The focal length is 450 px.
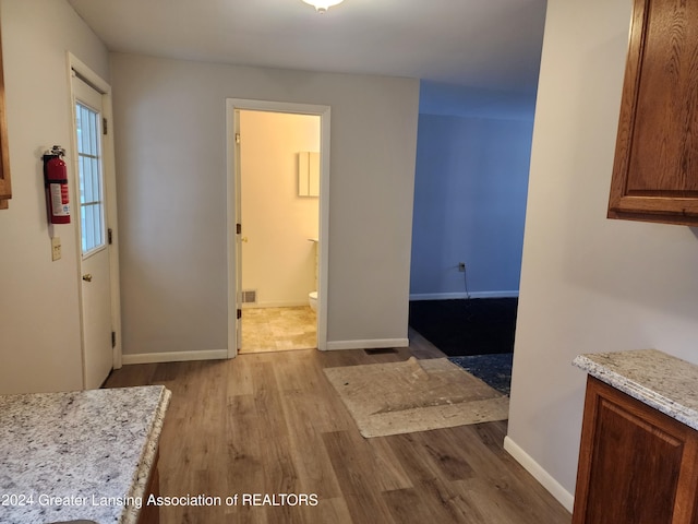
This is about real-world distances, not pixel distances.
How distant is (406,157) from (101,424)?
10.7ft

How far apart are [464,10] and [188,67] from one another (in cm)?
208

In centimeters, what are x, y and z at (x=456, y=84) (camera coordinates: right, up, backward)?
(94, 155, -396)

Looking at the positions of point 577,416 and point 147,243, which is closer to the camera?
point 577,416

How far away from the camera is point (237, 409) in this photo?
293 cm

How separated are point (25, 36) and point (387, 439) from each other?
103 inches

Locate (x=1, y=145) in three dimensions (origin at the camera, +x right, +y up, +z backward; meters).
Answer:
(-0.87, 0.29, -1.14)

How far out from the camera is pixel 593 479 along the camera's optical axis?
1.47m

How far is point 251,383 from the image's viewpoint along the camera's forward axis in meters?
3.31

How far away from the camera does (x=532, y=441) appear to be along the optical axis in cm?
231

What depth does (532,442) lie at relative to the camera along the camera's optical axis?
91.0 inches

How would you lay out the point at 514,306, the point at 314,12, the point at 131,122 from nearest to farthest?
1. the point at 314,12
2. the point at 131,122
3. the point at 514,306

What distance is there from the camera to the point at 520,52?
3.00 meters

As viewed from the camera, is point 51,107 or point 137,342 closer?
point 51,107

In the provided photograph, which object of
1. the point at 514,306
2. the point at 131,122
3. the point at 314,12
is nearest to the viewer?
the point at 314,12

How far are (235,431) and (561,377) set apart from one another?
180 centimetres

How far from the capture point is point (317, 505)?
2.06 metres

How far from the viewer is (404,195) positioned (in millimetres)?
3939

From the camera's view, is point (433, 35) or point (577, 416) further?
point (433, 35)

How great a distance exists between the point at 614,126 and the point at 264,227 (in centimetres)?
399

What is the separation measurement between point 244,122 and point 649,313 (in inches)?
171

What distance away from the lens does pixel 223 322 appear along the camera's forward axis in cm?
375

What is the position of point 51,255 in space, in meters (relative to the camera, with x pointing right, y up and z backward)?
(-1.40, 0.03, -2.14)
